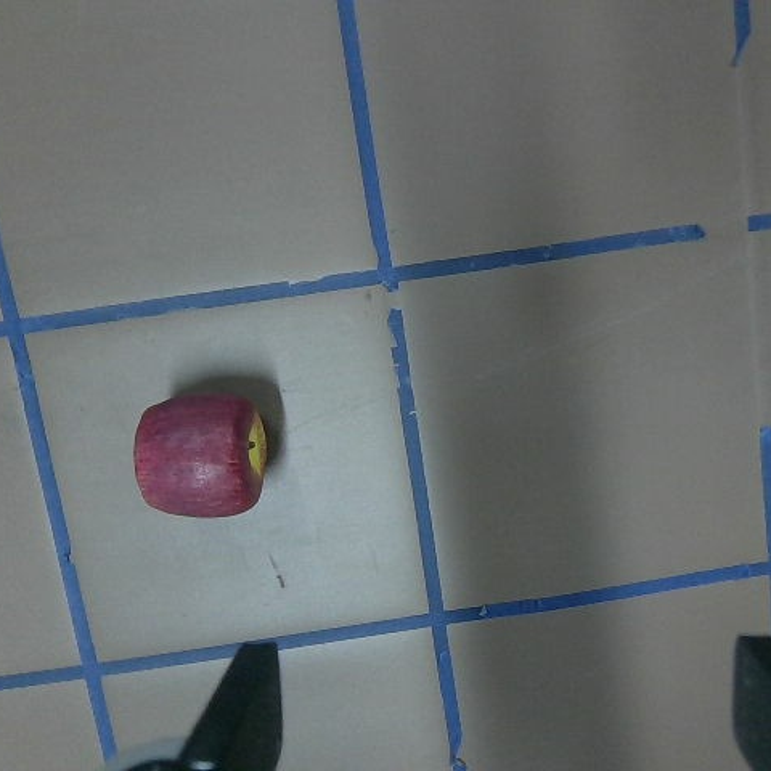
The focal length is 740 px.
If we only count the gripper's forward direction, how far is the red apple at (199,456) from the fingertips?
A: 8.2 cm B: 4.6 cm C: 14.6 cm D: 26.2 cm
D
